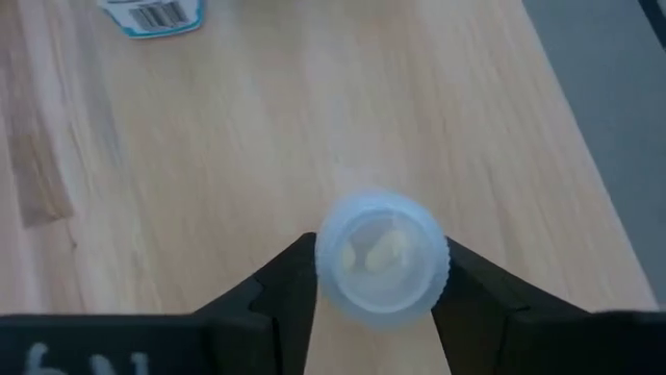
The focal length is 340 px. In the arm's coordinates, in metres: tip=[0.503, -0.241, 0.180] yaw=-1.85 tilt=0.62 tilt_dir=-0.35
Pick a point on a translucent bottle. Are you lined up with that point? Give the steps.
Translucent bottle: at (382, 259)
Where the gripper would land, going straight down: (368, 246)
Offset right in the image ≈ -0.002 m
Offset up in the image ≈ -0.006 m
Image right, in the arm's axes = (cos(yaw), sin(yaw)) = (cos(-1.85), sin(-1.85)) = (-0.276, -0.961)
Image up, in the arm's axes = (-sin(yaw), cos(yaw)) = (0.961, -0.276)
Move = offset right × image right + offset up × image up = -0.002 × (-0.276, -0.961) + (-0.006) × (0.961, -0.276) = (-0.005, 0.004) m
New position = tip + move = (0.503, -0.241) + (-0.005, 0.004) = (0.498, -0.237) m
Length of the move = √((-0.005)² + 0.004²) = 0.006 m
Lined up (within 0.02 m)? 0.006 < 0.02, so yes
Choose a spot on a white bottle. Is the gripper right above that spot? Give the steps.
White bottle: at (154, 16)
Where the gripper would land, going straight down: (368, 246)
Offset right in the image ≈ -0.088 m
Offset up in the image ≈ 0.096 m
Image right, in the arm's axes = (cos(yaw), sin(yaw)) = (cos(-1.85), sin(-1.85)) = (-0.276, -0.961)
Image up, in the arm's axes = (-sin(yaw), cos(yaw)) = (0.961, -0.276)
Move = offset right × image right + offset up × image up = -0.088 × (-0.276, -0.961) + 0.096 × (0.961, -0.276) = (0.117, 0.058) m
New position = tip + move = (0.503, -0.241) + (0.117, 0.058) = (0.620, -0.183) m
Length of the move = √(0.117² + 0.058²) = 0.131 m
Lined up (within 0.02 m)? 0.131 ≥ 0.02, so no
